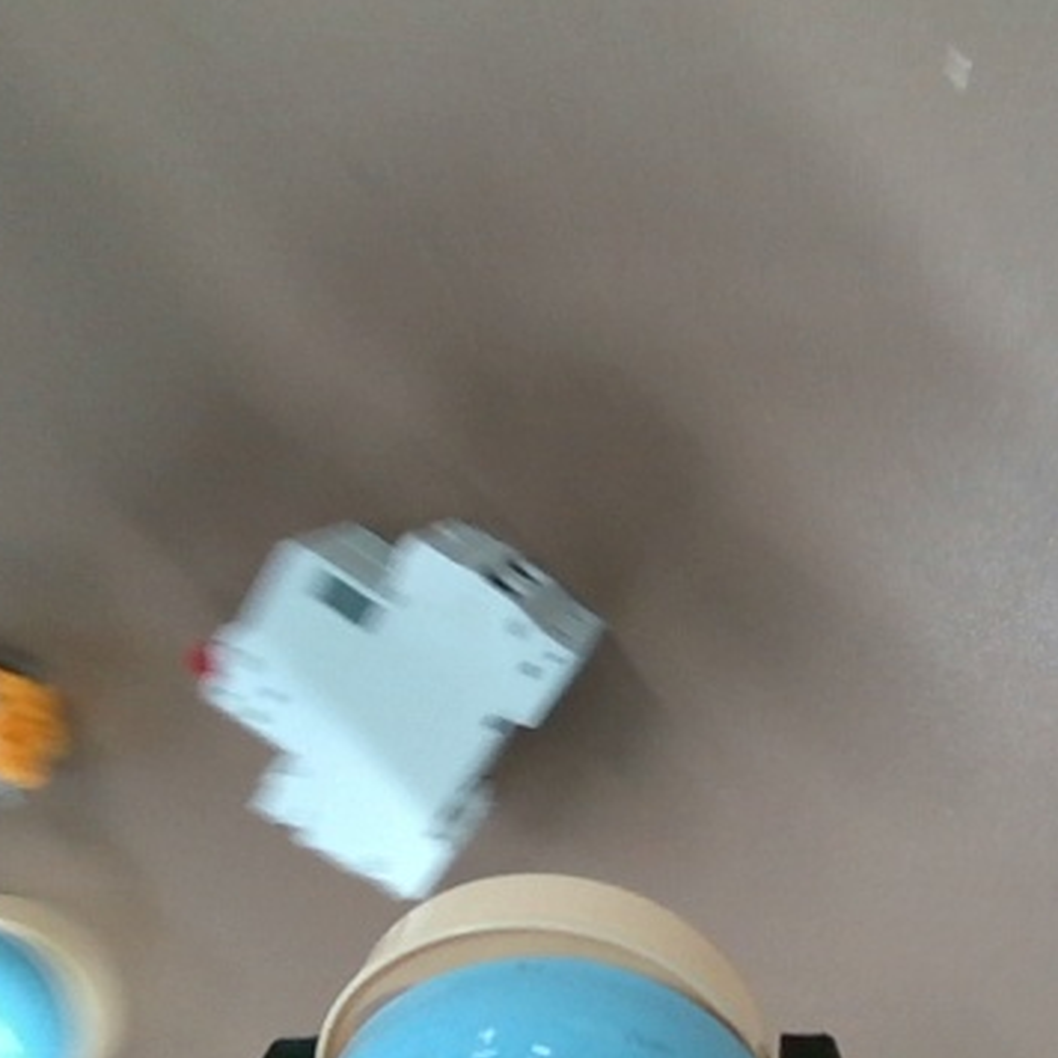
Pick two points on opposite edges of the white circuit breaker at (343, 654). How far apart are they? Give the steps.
Real size ≈ 6.5 cm
Edges: (251, 594), (494, 753)
Apparent size = √((494 − 251)² + (753 − 594)²) = 290 px
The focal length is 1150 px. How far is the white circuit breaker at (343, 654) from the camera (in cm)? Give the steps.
Depth = focal length × real size ÷ apparent size = 1150 × 6.5 ÷ 290 = 25.8 cm
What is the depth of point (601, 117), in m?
0.250
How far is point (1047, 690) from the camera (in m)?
0.264
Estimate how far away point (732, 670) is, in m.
0.275
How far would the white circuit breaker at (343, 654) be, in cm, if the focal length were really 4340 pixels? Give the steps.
Depth = focal length × real size ÷ apparent size = 4340 × 6.5 ÷ 290 = 97.3 cm
